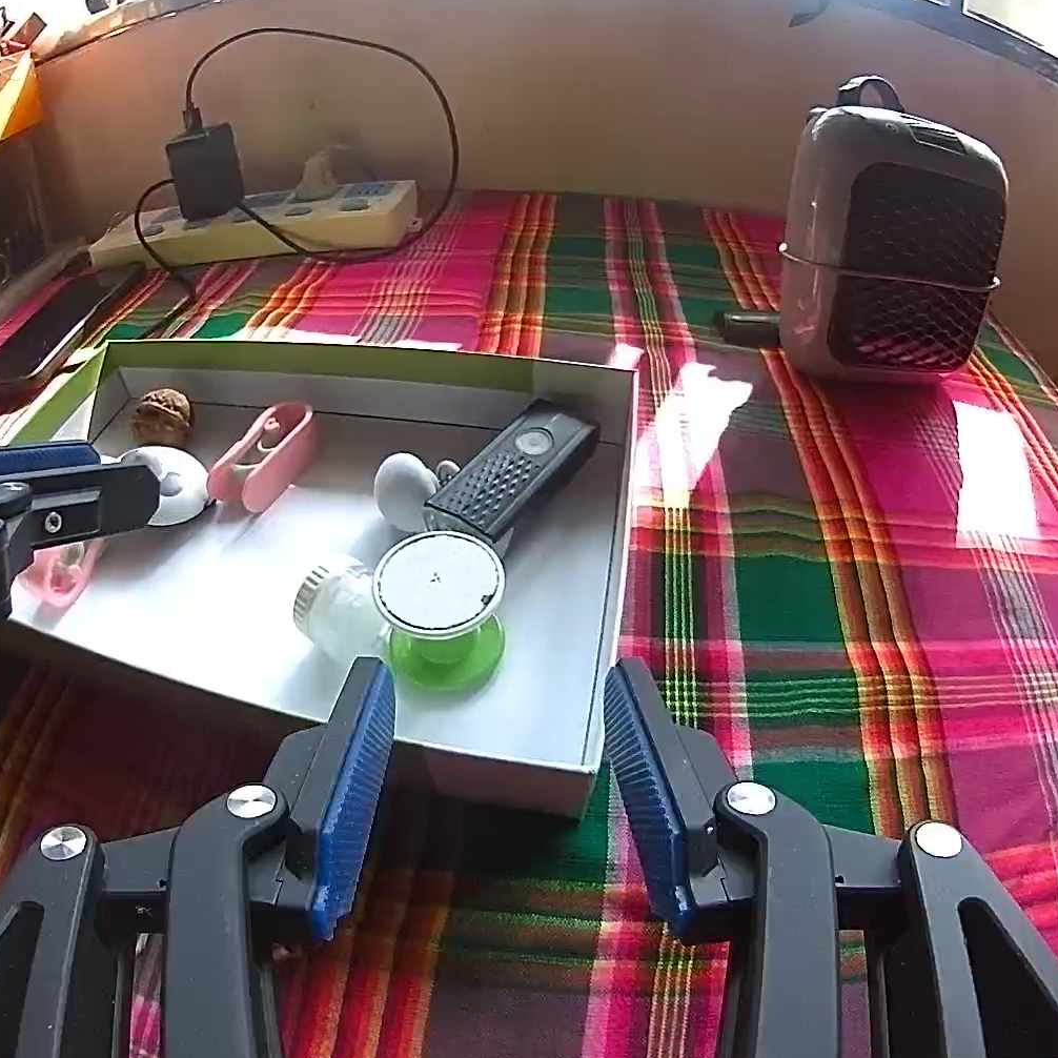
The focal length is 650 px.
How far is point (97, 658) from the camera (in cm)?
14.5
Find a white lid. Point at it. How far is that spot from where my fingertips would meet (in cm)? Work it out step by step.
Where the fingertips would meet: pixel (501, 690), depth ≈ 12.9 cm
White lid: pixel (442, 580), depth ≈ 16.5 cm
Forward = object depth - fingertip depth = 16.5 - 12.9 = 3.6 cm
Right of the fingertips ≈ -1.5 cm
Down from the fingertips ≈ -1.9 cm
Distance = sqrt(forward^2 + right^2 + down^2) = sqrt(3.6^2 + (-1.5)^2 + (-1.9)^2) = 4.3 cm
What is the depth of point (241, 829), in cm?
7.1
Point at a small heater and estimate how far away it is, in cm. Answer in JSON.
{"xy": [897, 204], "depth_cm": 21.1}
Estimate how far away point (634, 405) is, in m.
0.21
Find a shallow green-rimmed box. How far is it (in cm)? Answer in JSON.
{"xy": [190, 604], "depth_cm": 19.9}
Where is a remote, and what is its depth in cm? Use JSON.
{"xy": [547, 442], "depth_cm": 21.4}
